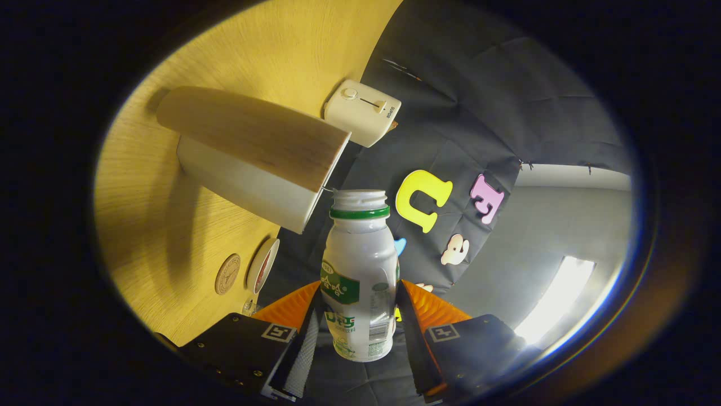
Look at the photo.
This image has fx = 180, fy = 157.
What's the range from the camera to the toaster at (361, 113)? approx. 18.2 in
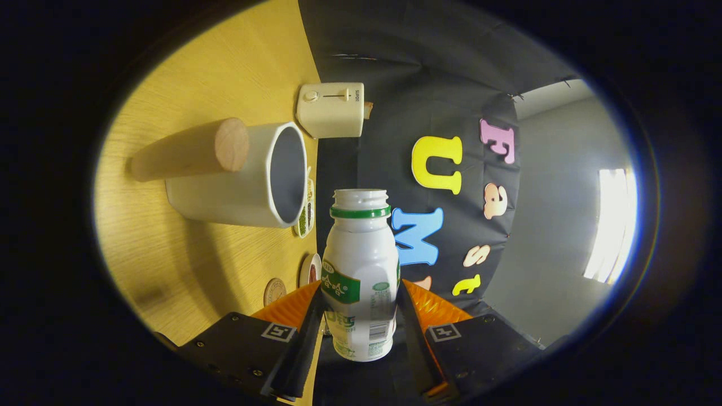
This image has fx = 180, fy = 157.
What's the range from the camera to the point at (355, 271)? approx. 3.9 in
